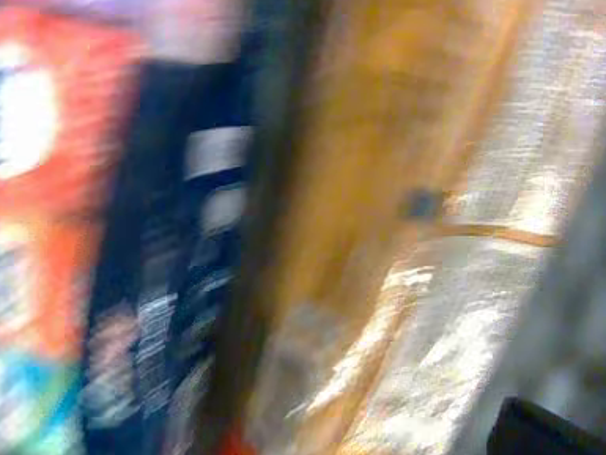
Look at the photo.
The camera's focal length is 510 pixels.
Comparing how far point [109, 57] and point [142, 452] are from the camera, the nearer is point [109, 57].
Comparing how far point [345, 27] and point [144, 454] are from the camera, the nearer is point [345, 27].
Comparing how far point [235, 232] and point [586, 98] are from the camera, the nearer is point [586, 98].
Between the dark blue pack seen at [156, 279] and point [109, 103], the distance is 5.1 centimeters.
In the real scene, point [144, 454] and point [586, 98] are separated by 16.7 centimeters, point to point.
